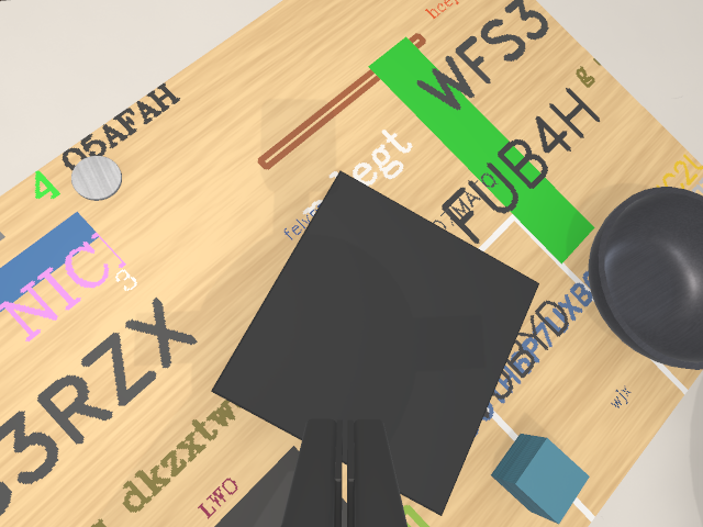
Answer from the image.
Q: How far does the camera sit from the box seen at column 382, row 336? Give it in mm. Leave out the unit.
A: 214
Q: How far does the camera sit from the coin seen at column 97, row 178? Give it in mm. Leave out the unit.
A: 230
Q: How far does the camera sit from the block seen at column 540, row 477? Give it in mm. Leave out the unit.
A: 212
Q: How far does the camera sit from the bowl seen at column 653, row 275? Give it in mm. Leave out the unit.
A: 264
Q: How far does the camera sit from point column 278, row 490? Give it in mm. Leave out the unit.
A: 216
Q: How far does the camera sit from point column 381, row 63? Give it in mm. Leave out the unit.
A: 269
